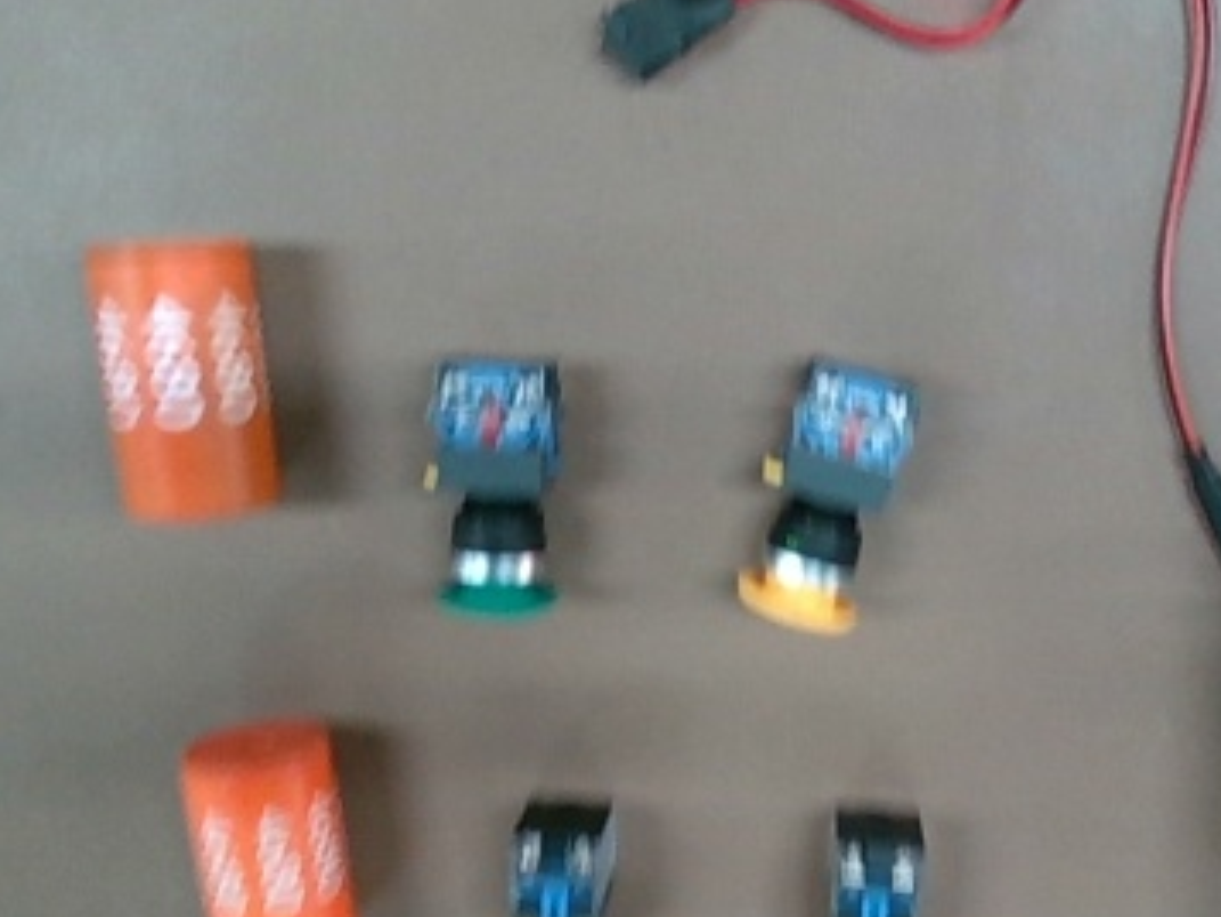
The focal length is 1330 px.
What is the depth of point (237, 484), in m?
0.395
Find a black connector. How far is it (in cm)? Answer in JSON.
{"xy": [668, 18], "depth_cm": 37.6}
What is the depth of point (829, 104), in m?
0.393
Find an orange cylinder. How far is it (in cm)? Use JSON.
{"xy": [176, 306], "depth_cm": 37.4}
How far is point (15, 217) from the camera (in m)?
0.405
